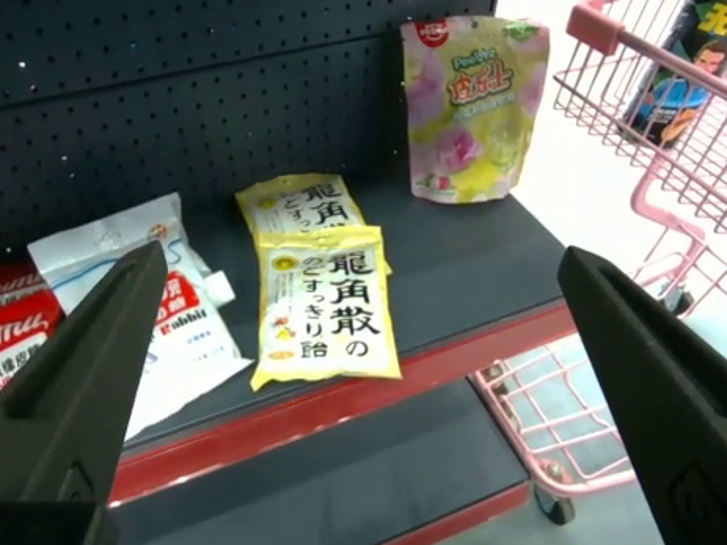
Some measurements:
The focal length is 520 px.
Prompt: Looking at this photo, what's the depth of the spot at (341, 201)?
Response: about 0.602 metres

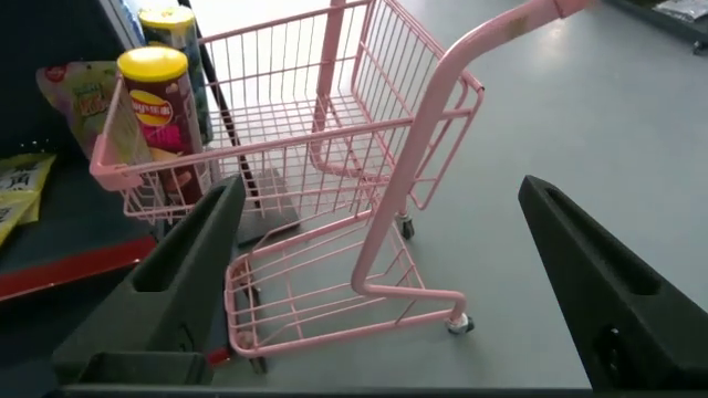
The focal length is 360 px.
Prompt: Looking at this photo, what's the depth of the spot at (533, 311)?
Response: about 1.098 metres

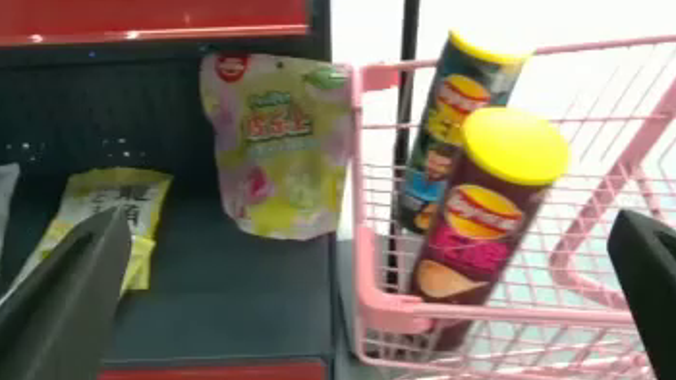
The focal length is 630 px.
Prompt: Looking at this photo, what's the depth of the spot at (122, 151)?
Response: about 0.805 metres

